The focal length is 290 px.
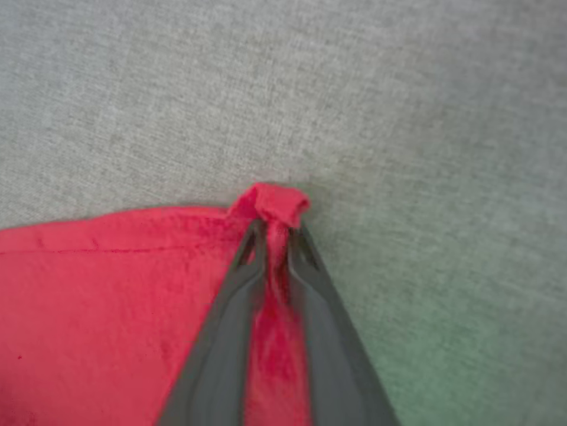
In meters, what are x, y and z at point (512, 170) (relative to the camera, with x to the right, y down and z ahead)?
(0.064, -0.012, 0.081)

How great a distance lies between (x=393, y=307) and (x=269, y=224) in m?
0.05

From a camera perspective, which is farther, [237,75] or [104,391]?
[104,391]

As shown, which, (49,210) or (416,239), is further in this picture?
(49,210)

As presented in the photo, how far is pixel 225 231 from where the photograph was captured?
0.312 feet

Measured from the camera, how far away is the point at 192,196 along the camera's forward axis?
96 millimetres

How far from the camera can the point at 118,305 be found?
0.10 m

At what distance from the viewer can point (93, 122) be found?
0.323 feet

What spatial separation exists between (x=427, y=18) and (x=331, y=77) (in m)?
0.03

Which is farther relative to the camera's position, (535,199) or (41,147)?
(41,147)

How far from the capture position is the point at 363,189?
0.09 m

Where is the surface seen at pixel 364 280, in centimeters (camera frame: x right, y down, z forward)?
(2.5, 2.1, 9.2)

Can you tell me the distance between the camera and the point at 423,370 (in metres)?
0.09

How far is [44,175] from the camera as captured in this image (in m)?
0.10

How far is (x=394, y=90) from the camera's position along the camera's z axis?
82 mm

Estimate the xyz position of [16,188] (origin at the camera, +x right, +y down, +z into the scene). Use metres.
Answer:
(-0.108, -0.010, 0.109)

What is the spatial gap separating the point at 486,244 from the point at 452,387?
4.9 centimetres

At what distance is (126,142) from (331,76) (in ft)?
0.23

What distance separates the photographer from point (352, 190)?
8.8 cm

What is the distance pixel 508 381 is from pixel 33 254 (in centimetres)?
17.4

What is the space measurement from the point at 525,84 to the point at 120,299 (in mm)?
145
